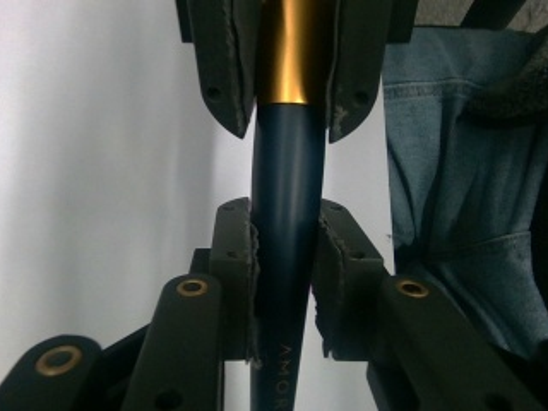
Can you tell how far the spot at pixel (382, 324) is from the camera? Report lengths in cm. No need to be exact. Around 7 centimetres.
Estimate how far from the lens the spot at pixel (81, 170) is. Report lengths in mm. Around 179 millimetres.
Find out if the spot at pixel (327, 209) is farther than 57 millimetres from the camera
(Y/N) Y.
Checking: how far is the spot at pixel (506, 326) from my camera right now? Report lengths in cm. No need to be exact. Around 26 centimetres.
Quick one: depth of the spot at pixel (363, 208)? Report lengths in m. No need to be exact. Around 0.19 metres.
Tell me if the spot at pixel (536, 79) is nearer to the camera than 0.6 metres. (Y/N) Y.
